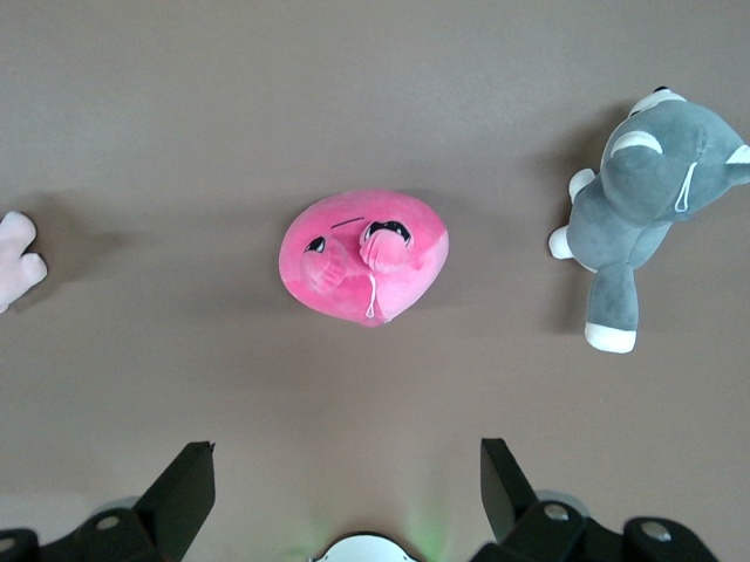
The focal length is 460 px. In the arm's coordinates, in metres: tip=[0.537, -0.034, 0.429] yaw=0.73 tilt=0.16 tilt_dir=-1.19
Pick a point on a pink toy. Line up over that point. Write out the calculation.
Pink toy: pixel (360, 256)
Going straight down, the gripper lands at: (378, 274)
Gap right in the image ≈ -0.019 m
Gap up in the image ≈ 0.009 m
Image right, in the arm's axes = (cos(yaw), sin(yaw)) = (cos(0.73), sin(0.73)) = (0.745, 0.667)
Image up, in the arm's axes = (-sin(yaw), cos(yaw)) = (-0.667, 0.745)
Move = gap right * image right + gap up * image up = -0.019 * (0.745, 0.667) + 0.009 * (-0.667, 0.745) = (-0.020, -0.006) m
New position = tip + move = (0.537, -0.034) + (-0.020, -0.006) = (0.517, -0.040) m
Distance to move = sqrt((-0.020)^2 + (-0.006)^2) = 0.021 m
Lined up already (within 0.02 m)? 0.021 >= 0.02, so no
